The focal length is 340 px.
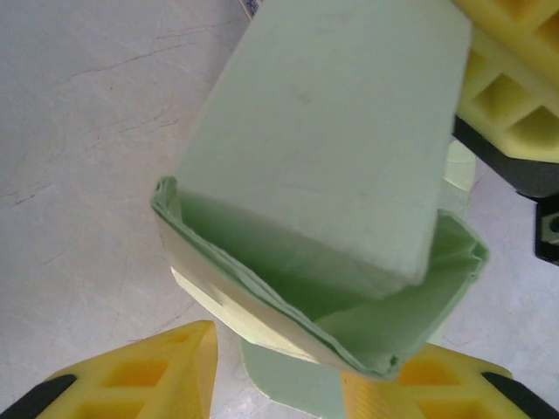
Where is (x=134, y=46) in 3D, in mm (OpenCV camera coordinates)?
(-71, -83, 172)

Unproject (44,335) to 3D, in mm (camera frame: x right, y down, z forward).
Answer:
(-95, 52, 141)

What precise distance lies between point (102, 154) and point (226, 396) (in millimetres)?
132

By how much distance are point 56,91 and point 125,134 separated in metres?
0.034

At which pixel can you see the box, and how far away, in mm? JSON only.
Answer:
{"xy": [332, 131], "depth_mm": 53}

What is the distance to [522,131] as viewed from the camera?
8.0 cm

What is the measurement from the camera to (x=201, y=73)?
18.6cm

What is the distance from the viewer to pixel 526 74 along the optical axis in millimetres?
69

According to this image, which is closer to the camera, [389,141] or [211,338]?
[389,141]

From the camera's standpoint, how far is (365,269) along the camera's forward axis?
0.048 meters

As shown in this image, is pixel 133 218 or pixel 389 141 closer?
pixel 389 141

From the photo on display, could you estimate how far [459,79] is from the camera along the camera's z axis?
61mm

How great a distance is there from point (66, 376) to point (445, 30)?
0.315 feet

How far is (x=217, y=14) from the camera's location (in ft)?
0.638

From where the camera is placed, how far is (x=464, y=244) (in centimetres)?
8.0

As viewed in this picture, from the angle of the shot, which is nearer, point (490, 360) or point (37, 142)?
point (37, 142)

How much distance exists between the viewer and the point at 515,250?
286 mm
